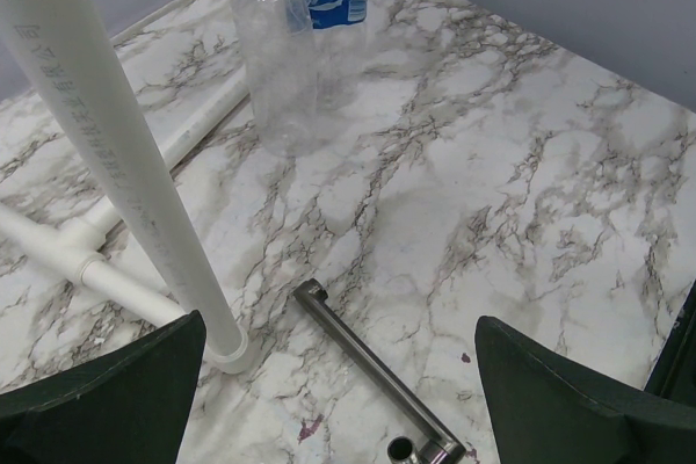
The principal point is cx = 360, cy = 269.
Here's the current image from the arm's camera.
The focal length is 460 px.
- Quick one: the blue label relative to the gripper fingertips, in m, axes x right, y down, z forward?
= -0.015, -0.271, 0.283
- Measured from the gripper fingertips, where does the bottle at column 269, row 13 sit? Use m and the camera axes x right, y down, z forward, and give x, y, z.
= -0.065, -0.222, 0.209
